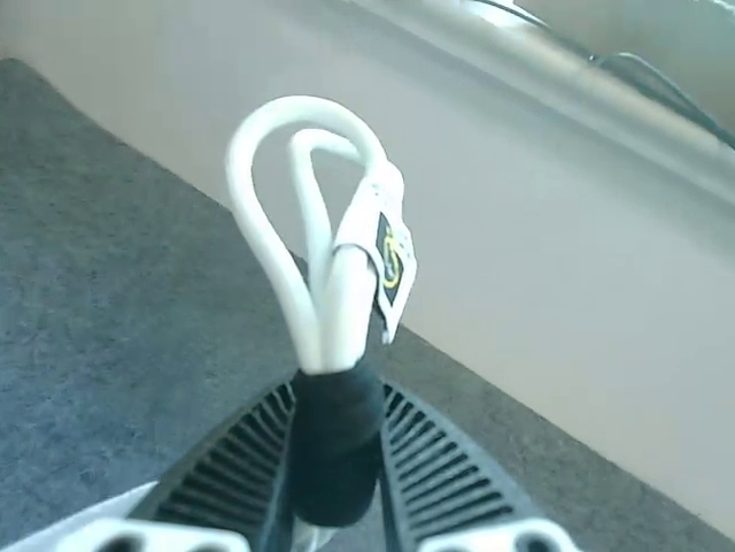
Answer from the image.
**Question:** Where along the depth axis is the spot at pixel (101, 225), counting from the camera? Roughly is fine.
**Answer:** Approx. 47 centimetres.

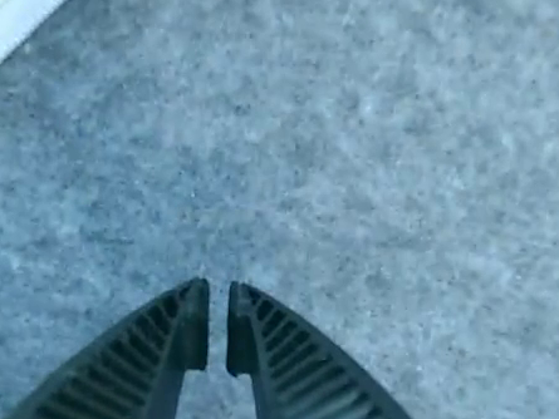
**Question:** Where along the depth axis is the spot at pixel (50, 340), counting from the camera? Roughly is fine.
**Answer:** Approx. 13 centimetres.

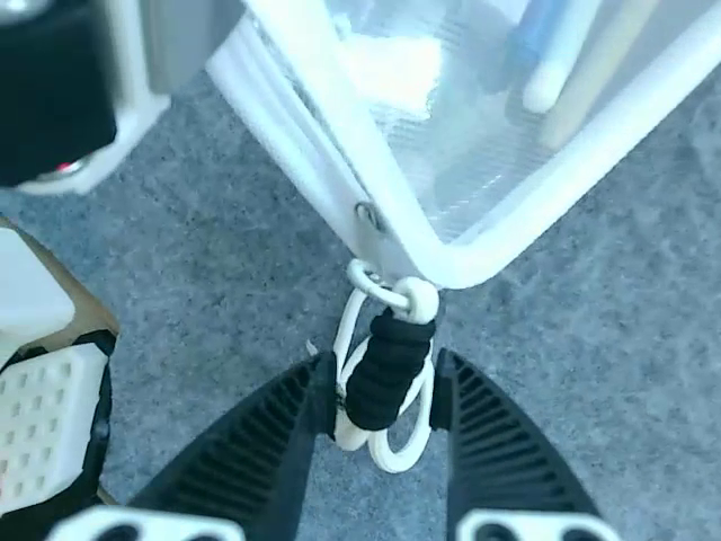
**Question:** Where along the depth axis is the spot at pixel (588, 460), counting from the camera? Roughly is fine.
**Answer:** Approx. 19 centimetres.

